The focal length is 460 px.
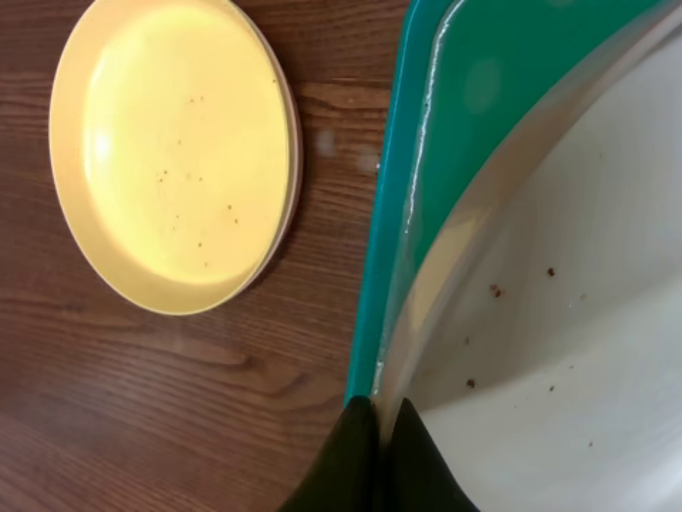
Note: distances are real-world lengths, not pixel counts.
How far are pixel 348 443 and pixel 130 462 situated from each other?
35.0cm

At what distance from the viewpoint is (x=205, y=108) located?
0.895 ft

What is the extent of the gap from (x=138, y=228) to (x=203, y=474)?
0.173 m

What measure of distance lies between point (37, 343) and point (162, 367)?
0.445ft

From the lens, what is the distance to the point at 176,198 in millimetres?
292

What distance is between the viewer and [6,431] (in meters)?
0.430

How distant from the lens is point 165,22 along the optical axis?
274 mm

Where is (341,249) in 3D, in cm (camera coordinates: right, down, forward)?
(0.1, -0.3, 25.1)

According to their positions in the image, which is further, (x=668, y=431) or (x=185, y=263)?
(x=185, y=263)

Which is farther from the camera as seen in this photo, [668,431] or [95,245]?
[95,245]

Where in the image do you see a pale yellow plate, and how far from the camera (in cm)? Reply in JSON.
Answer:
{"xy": [172, 150], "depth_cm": 28.9}

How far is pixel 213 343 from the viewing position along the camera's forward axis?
0.302 metres

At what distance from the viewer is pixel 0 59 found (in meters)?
0.360

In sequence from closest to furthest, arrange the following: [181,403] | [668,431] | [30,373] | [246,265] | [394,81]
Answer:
[668,431] < [394,81] < [246,265] < [181,403] < [30,373]

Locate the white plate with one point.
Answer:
(634,270)

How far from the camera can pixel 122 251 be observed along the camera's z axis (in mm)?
316

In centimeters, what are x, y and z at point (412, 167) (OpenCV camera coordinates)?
(3.5, -4.3, 22.2)

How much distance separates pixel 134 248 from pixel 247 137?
116 mm

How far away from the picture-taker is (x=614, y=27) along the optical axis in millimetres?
176
